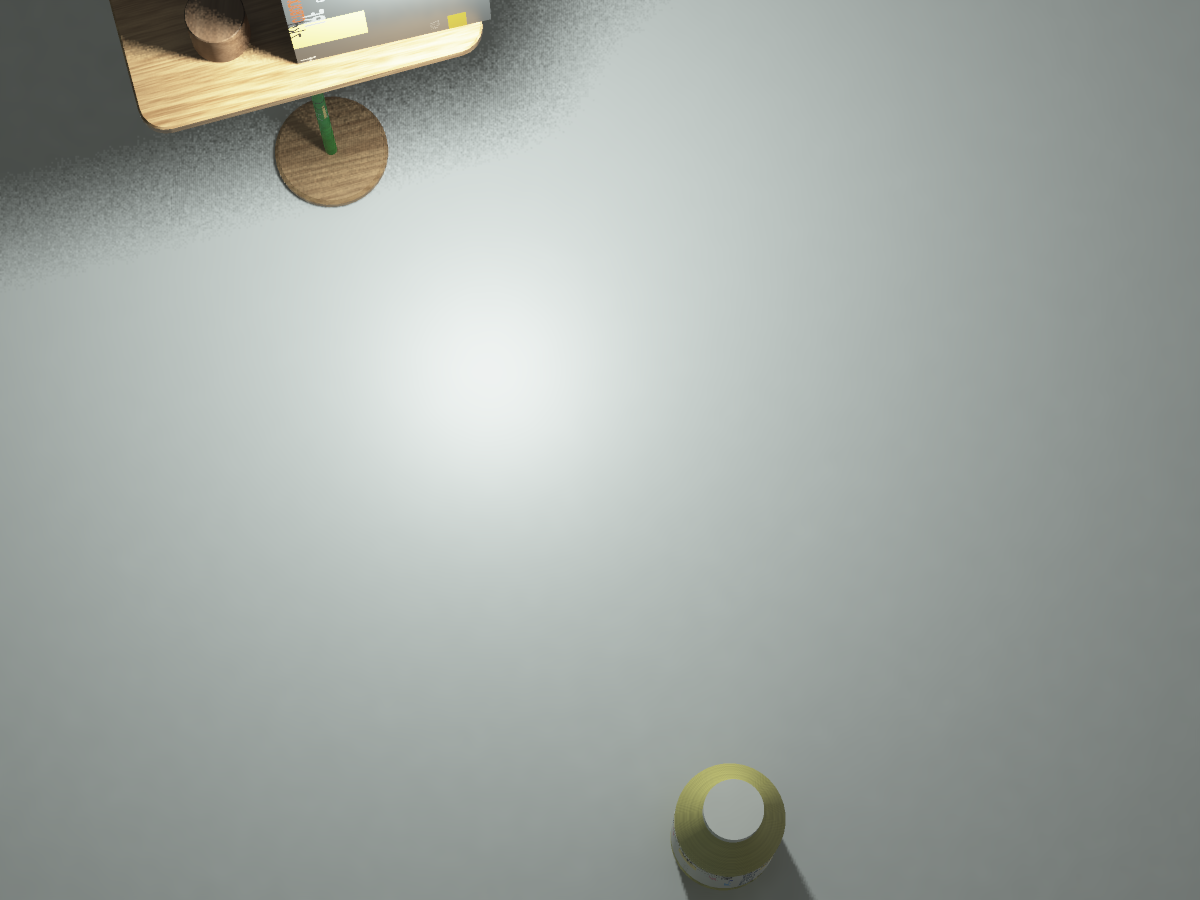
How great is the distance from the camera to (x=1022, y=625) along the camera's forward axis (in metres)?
1.797

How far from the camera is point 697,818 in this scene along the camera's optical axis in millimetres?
1655

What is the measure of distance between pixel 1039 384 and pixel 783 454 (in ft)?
0.481

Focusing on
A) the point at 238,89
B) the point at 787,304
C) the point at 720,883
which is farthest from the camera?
the point at 787,304

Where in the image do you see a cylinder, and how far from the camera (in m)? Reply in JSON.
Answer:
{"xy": [218, 28], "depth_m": 1.581}

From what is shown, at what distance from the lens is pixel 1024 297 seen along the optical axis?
72.26 inches

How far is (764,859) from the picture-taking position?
166.9 centimetres

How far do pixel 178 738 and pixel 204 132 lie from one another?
1.117 ft

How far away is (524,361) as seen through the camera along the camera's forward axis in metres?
1.827

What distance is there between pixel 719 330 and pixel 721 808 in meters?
0.313

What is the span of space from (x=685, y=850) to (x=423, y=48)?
1.383 ft

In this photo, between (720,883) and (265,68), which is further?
(720,883)

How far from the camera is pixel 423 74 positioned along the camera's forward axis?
73.31 inches

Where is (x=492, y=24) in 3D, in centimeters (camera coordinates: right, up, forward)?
(-6.1, 24.0, 186.8)

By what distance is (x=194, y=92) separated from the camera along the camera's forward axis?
5.266 ft

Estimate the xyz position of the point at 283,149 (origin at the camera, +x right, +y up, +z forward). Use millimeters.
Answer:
(-176, 167, 1844)

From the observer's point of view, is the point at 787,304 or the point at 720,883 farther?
the point at 787,304

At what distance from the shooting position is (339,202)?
1839 mm
